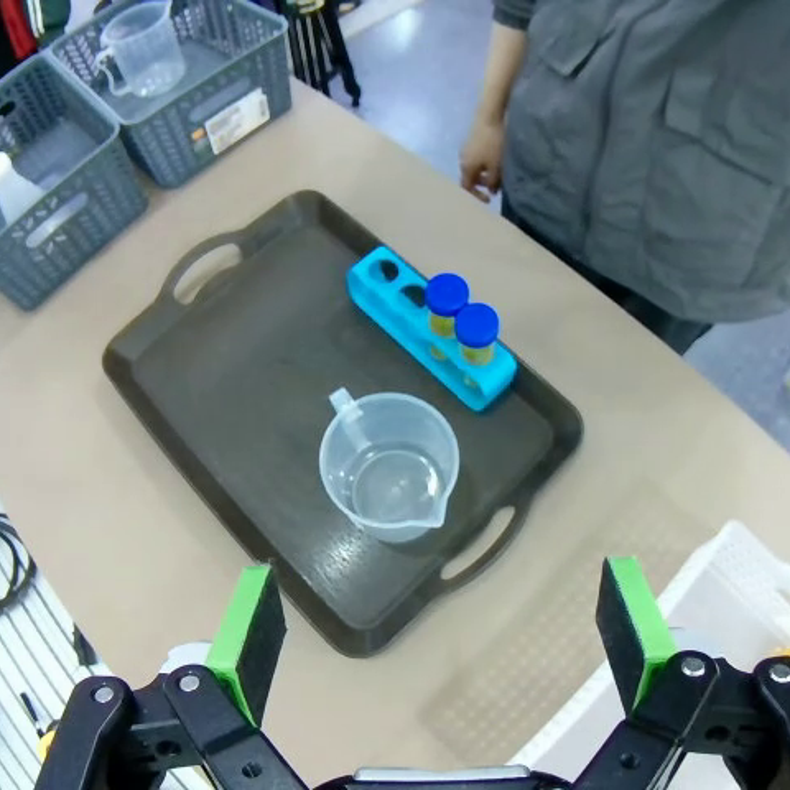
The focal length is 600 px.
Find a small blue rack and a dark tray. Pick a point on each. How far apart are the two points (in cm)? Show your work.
Small blue rack: at (385, 287), depth ≈ 51.6 cm
Dark tray: at (227, 374), depth ≈ 54.6 cm
Offset across the image ≈ 17.1 cm
Depth offset = 54.6 - 51.6 = 3.0 cm
Distance = √(offset across the image² + depth offset²) = √(17.1² + 3.0²) = 17.4 cm
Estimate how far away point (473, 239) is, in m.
0.609
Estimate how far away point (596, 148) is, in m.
0.548
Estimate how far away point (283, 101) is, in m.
0.661
